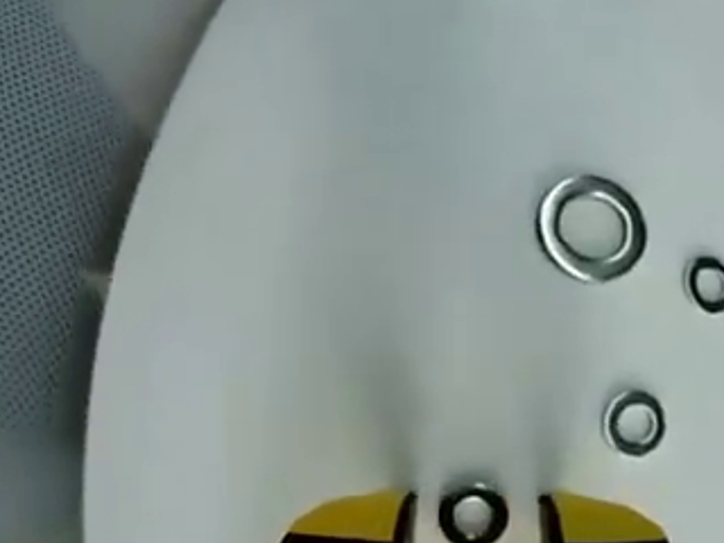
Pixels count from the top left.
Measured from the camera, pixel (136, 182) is 18.1cm away.
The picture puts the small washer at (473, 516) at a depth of 11.2cm.
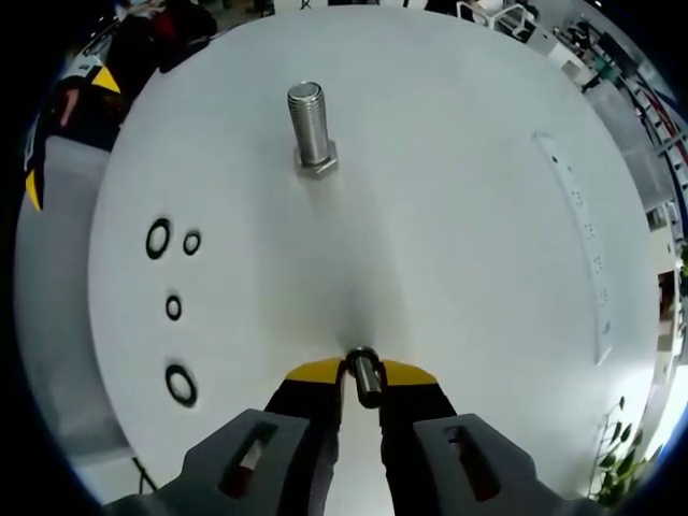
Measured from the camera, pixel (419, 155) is 15.6cm away.
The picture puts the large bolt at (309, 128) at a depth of 10.7cm.
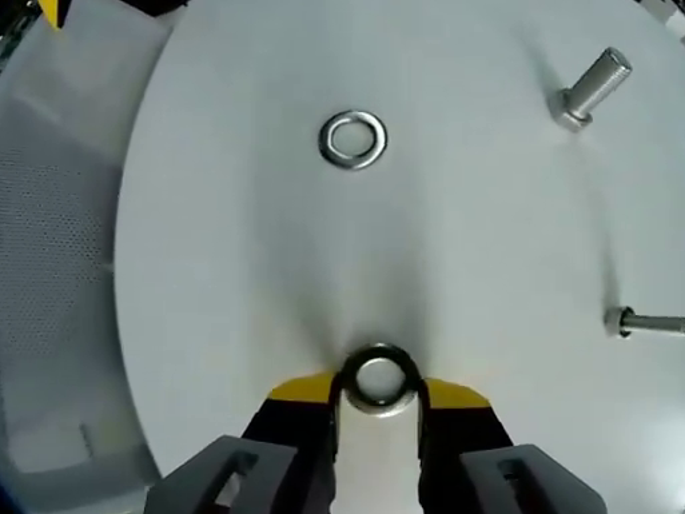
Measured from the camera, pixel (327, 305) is 12.3cm away.
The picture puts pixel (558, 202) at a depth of 11.8cm.
